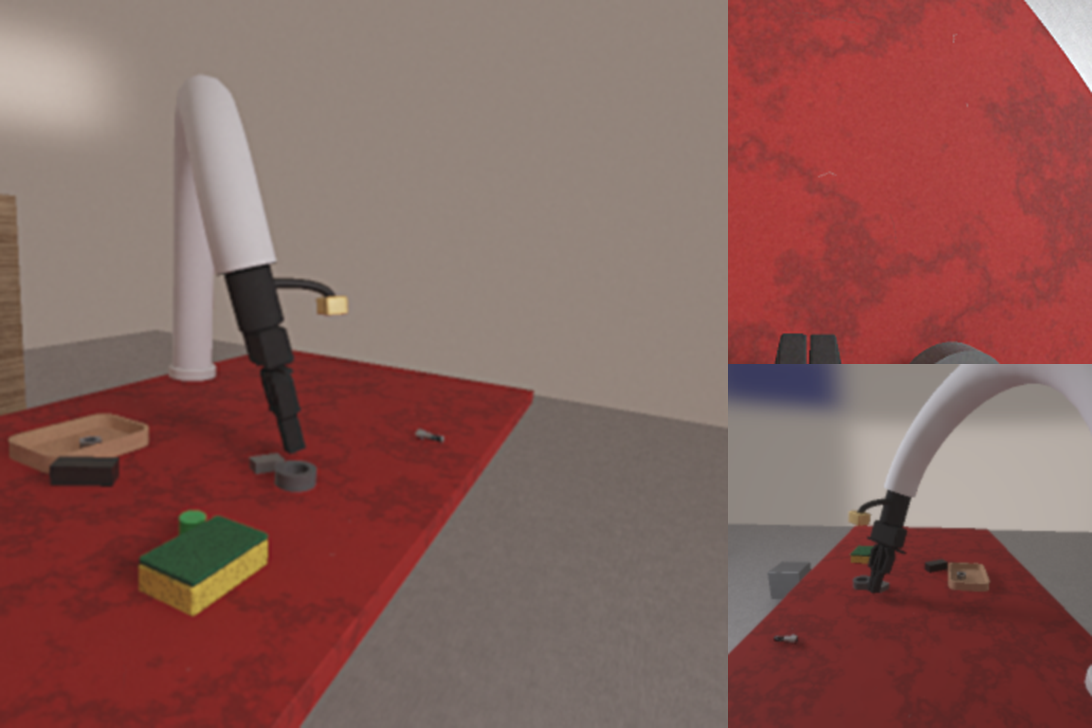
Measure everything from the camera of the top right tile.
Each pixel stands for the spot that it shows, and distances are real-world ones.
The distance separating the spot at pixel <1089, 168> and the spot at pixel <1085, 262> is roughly 5 cm.
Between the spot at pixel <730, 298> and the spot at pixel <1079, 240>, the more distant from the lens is the spot at pixel <1079, 240>.
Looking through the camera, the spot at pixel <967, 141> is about 22 cm away.
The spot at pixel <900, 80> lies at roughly 21 cm from the camera.
